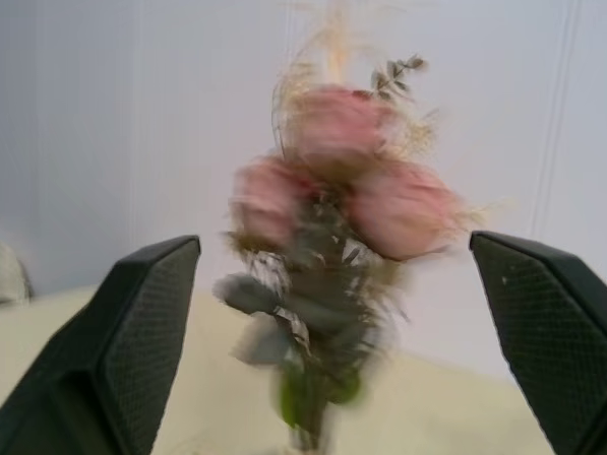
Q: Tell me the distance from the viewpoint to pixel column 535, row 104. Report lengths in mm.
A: 474 mm.
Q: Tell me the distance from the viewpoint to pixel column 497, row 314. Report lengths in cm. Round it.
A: 9 cm.
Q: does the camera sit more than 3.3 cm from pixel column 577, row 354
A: Yes.
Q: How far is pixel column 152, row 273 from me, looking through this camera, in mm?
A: 73 mm.
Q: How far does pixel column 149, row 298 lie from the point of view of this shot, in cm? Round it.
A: 7 cm.
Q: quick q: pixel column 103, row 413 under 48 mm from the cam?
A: No.
